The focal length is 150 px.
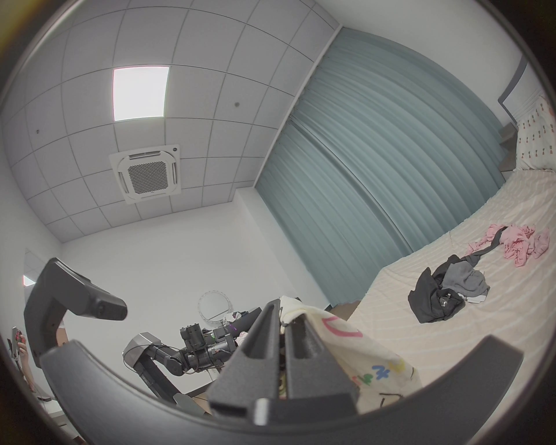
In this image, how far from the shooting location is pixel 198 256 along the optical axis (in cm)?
234.3

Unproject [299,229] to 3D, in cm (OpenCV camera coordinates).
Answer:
(37.5, 11.3, 258.9)

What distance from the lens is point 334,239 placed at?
2.099 m

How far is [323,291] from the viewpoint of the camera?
247.6 centimetres

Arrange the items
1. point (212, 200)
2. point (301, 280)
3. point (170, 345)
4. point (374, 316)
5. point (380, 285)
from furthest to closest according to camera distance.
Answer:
point (212, 200)
point (301, 280)
point (170, 345)
point (380, 285)
point (374, 316)

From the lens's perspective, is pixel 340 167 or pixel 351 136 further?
pixel 340 167

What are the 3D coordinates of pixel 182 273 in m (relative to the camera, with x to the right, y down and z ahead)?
(-1.511, 0.805, 2.070)

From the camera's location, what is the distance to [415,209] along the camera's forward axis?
121.1cm

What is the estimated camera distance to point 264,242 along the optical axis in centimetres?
266.8

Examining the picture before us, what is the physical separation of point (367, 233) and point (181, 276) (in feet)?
9.038

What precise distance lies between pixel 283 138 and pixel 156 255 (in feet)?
9.438

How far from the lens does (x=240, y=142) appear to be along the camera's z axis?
2.147 metres

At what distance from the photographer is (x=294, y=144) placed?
7.271 ft

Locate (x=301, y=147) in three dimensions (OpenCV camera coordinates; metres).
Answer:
(0.368, -1.147, 2.124)

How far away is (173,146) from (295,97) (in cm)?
188.5

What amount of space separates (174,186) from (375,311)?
287.5 cm

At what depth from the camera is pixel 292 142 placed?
2.223 meters

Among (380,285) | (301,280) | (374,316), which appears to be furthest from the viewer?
(301,280)

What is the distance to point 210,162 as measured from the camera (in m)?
2.161

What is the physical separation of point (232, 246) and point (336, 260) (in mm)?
1834

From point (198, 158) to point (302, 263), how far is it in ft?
8.065

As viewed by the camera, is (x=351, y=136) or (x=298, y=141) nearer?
(x=351, y=136)

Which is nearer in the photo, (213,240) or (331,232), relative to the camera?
(331,232)
